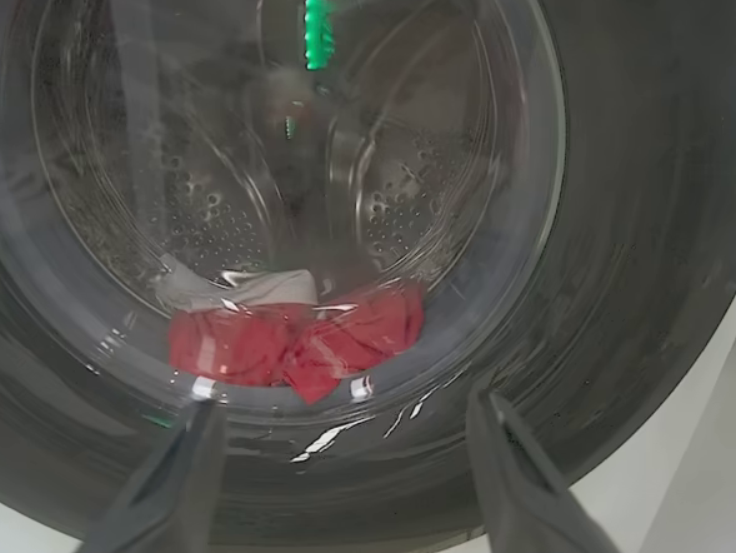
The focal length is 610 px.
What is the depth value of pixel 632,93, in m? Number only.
0.309

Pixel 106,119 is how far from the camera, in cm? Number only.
33.8

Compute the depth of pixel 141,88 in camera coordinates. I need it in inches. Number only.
13.2

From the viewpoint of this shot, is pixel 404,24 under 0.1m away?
no

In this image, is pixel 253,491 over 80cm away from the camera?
no

